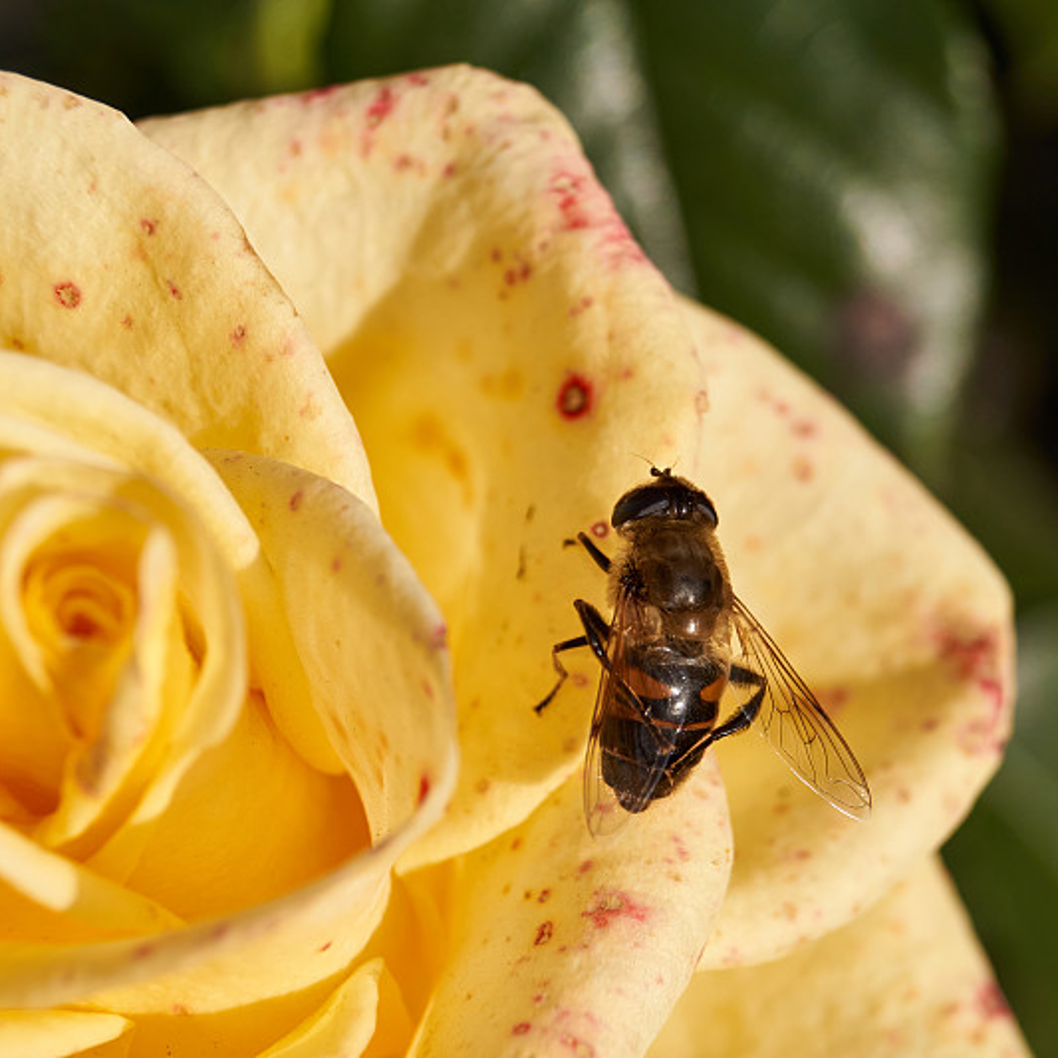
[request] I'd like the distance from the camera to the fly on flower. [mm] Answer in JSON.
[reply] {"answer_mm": 100}
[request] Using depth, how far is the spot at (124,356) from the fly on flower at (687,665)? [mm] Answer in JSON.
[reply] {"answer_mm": 29}
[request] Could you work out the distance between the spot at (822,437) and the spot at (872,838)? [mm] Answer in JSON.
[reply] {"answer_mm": 17}
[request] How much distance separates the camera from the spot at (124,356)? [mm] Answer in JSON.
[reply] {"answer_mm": 81}
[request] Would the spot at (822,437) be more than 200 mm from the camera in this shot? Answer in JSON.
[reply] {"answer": false}
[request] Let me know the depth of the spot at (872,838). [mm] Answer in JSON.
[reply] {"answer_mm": 91}
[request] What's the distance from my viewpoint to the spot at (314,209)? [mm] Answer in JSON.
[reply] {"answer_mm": 89}
